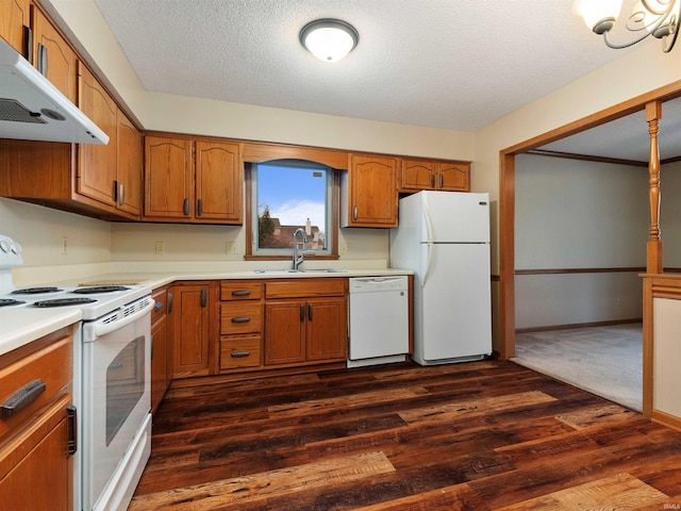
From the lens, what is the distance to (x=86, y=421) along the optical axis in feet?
3.50

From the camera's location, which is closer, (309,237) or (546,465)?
(546,465)

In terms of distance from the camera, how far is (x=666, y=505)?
1403 millimetres

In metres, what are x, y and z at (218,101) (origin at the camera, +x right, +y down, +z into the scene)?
(-1.10, -1.39, 3.06)

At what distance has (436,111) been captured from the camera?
329cm

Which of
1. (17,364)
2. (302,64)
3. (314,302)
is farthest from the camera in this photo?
(314,302)

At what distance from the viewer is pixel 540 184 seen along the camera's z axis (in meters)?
4.45

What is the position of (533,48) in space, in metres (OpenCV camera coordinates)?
(1.30, -1.40, 2.28)

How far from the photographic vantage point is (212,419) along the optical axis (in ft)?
7.06

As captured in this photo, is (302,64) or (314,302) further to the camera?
(314,302)

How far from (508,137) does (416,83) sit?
1.24 m

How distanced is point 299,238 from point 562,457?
2.69 m

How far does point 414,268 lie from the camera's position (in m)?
3.31

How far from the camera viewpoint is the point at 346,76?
2.64 meters

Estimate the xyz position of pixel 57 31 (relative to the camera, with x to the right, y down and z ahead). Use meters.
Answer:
(-1.32, -1.05, 1.58)

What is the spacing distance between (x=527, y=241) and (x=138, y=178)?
4.42 m

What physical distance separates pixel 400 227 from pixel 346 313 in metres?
1.13

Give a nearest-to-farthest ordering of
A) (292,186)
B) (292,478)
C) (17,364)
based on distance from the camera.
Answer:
(17,364)
(292,478)
(292,186)

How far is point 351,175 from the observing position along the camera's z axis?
3416 millimetres

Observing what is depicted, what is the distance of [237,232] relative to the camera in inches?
131

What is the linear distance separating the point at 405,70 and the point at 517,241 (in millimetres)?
2810

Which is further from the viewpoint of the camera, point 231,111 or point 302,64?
point 231,111

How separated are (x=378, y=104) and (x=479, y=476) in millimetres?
2913
